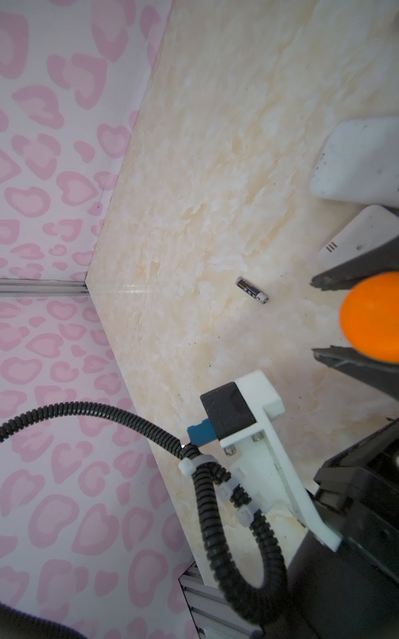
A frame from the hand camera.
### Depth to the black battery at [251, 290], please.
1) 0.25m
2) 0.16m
1) 0.25m

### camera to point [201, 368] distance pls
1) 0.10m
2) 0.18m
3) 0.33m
3) 0.33m

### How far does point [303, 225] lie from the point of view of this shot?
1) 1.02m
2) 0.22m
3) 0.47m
2) 0.22m

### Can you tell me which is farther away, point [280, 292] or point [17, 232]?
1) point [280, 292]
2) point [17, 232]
2) point [17, 232]

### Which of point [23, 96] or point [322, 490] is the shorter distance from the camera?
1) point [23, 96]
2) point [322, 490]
2) point [322, 490]

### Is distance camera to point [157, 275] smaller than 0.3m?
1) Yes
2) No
2) No

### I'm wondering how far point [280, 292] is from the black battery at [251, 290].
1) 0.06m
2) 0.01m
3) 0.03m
3) 0.03m

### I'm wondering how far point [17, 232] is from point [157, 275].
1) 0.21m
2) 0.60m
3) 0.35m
3) 0.35m

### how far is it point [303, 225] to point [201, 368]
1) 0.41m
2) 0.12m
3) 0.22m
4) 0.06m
3) 0.22m

